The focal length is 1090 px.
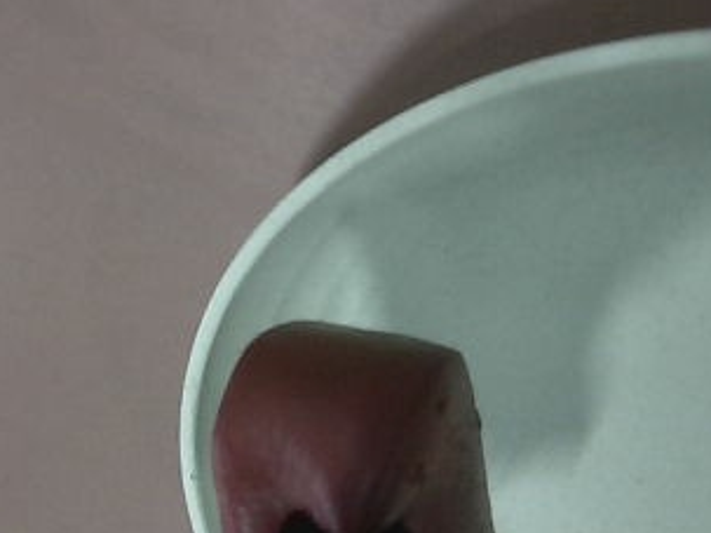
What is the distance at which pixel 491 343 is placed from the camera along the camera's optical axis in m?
0.198

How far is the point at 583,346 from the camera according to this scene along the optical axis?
192mm

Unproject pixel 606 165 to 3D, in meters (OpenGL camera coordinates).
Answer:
(0.039, 0.016, -0.171)

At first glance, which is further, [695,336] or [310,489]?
[695,336]

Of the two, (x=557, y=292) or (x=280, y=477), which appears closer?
(x=280, y=477)

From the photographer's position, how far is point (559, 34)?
0.167m

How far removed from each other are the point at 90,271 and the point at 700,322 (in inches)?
4.68

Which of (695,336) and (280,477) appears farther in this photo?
(695,336)

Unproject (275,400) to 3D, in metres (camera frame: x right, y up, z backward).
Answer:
(-0.012, -0.020, -0.162)

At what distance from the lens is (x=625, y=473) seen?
20.4cm

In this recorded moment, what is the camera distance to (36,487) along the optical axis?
0.269m

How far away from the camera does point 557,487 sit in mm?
211

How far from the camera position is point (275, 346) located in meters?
0.169

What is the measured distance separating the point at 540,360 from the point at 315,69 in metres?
0.065

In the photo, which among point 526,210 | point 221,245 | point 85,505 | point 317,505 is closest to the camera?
point 317,505

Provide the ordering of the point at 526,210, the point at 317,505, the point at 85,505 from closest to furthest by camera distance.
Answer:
the point at 317,505 < the point at 526,210 < the point at 85,505

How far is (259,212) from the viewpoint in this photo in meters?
0.202

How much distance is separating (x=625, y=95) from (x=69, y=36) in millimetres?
101

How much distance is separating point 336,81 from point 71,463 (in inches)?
5.04

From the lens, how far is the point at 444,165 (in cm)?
17.3

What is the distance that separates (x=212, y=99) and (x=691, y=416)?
10.0 centimetres

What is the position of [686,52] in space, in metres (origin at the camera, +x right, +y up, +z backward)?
(0.040, 0.026, -0.136)
